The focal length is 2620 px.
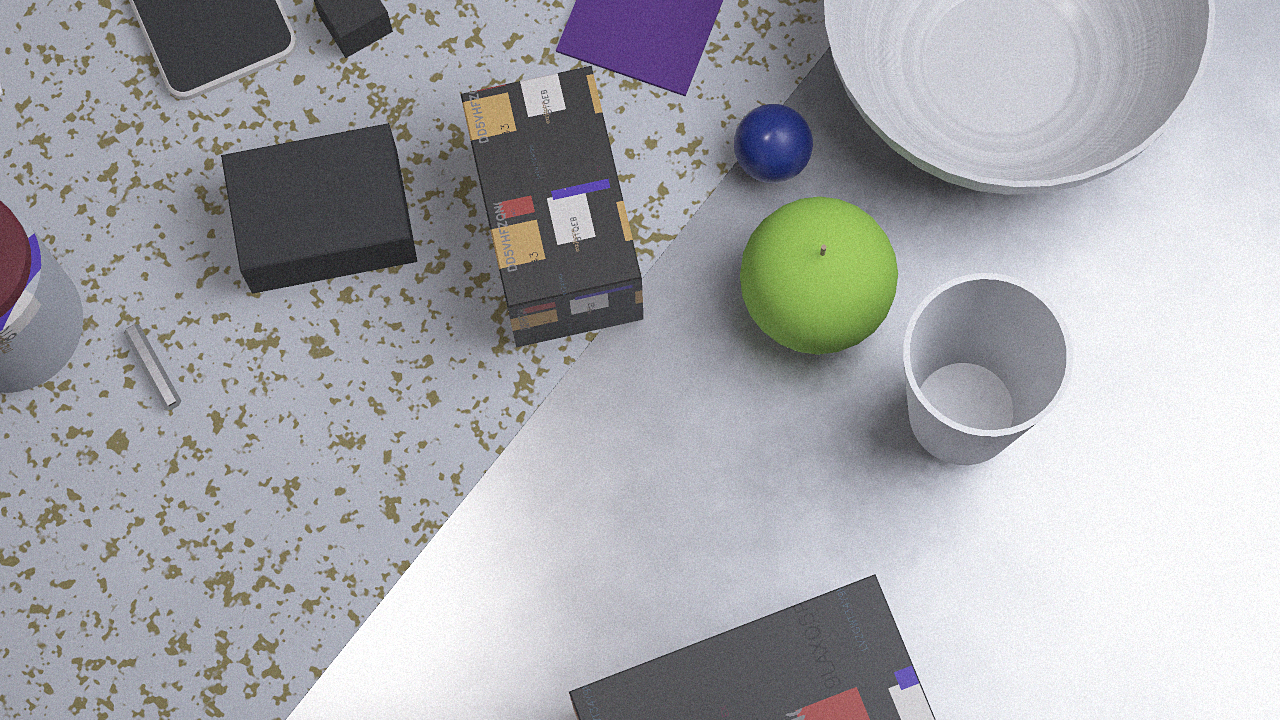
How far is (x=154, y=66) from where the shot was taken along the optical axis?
1374 mm

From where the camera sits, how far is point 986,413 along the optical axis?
1315mm

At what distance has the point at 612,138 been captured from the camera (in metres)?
1.359

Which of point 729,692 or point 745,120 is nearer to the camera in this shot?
point 729,692

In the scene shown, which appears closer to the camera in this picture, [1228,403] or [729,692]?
[729,692]

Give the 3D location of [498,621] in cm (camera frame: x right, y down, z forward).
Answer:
(-7.0, 12.9, 129.4)

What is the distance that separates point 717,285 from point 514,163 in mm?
131

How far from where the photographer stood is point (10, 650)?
129.2cm

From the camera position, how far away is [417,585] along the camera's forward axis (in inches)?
51.17

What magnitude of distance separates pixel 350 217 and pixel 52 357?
164mm

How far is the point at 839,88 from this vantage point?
4.486 feet

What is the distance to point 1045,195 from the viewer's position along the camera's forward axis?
135.0 cm

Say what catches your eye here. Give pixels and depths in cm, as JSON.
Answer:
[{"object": "box", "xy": [554, 206], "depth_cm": 127.4}, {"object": "ball", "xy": [773, 143], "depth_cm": 131.6}]

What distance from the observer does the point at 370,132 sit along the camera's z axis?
1319 mm

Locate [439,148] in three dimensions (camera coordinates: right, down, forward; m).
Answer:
(-0.104, -0.110, 1.359)

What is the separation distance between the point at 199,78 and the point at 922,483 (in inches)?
16.88

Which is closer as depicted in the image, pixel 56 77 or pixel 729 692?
pixel 729 692

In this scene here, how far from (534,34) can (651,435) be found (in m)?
0.225
